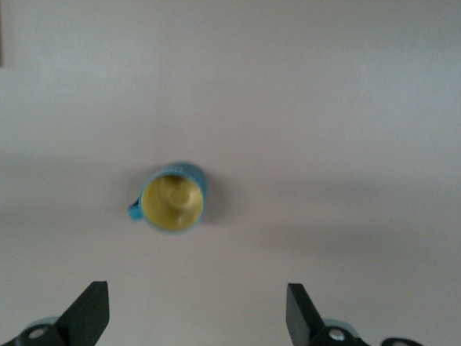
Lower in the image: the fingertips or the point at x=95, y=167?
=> the fingertips
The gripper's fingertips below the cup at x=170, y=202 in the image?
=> yes
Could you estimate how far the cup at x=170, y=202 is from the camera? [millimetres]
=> 470
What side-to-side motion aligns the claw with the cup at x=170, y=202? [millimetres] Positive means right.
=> -64
